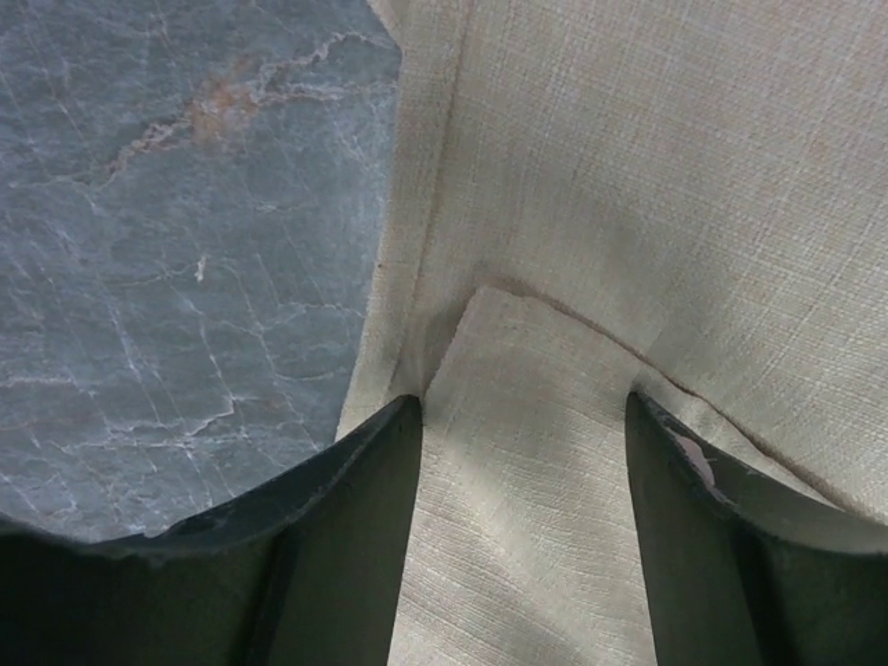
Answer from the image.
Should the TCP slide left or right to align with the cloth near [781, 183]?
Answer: I'm going with right.
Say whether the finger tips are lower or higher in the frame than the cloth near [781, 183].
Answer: In the frame, the finger tips appear lower than the cloth near [781, 183].
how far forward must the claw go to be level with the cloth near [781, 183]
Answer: I'd say 2.2 cm.
